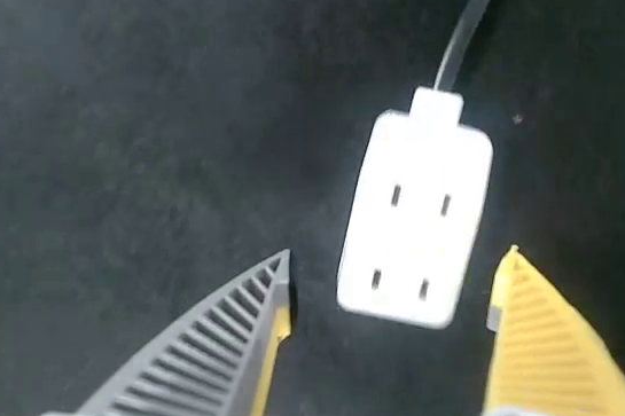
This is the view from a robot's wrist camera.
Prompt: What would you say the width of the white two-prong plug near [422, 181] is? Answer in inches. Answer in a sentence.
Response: To grasp the white two-prong plug near [422, 181], the gripper must open about 1.2 in.

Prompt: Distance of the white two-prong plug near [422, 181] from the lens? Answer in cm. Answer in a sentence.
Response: The camera is separated from the white two-prong plug near [422, 181] by 12.4 cm.

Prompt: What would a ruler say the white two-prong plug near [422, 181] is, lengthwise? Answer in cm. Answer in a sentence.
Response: The longest visible dimension of the white two-prong plug near [422, 181] is 5.8 cm.

